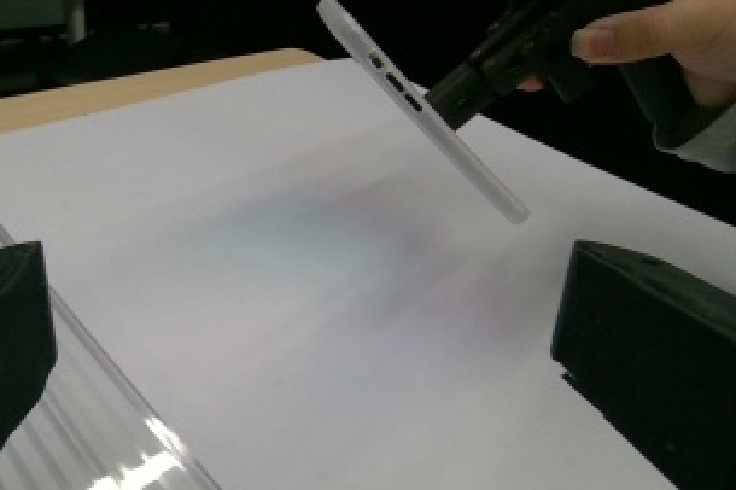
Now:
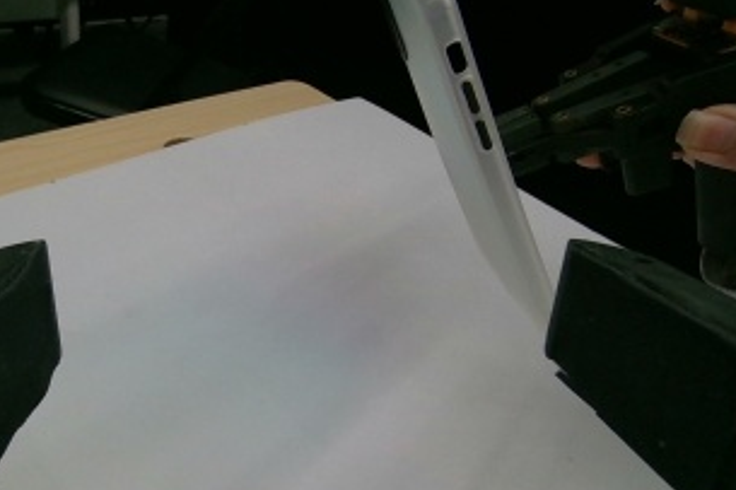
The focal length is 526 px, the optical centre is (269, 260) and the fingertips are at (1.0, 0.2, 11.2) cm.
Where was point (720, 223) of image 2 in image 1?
[655, 102]
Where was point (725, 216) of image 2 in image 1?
[655, 95]
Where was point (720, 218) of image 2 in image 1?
[653, 98]
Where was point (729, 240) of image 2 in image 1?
[668, 112]
